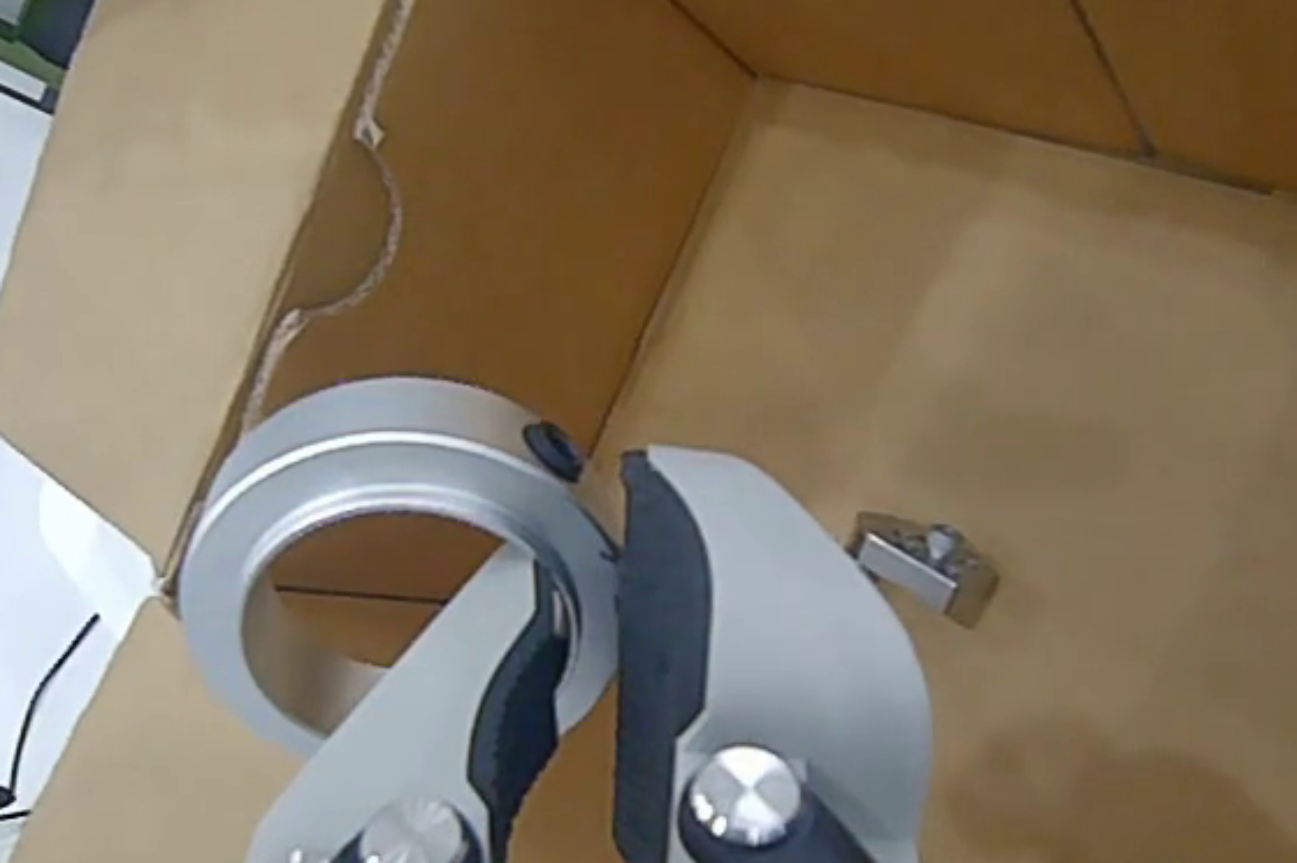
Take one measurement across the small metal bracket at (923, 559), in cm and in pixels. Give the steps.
Real span ≈ 4.5 cm
Opposite edges: (857, 525), (991, 594)
Span in pixels = sqrt((991 - 857)^2 + (594 - 525)^2) = 151 px
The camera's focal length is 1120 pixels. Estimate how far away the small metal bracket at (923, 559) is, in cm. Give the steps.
Distance = focal length * real span / span in pixels = 1120 * 4.5 / 151 = 33.4 cm
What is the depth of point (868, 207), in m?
0.369
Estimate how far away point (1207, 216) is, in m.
0.306
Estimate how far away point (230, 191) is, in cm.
31.5
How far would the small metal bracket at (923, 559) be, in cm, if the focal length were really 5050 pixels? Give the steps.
Distance = focal length * real span / span in pixels = 5050 * 4.5 / 151 = 150.5 cm
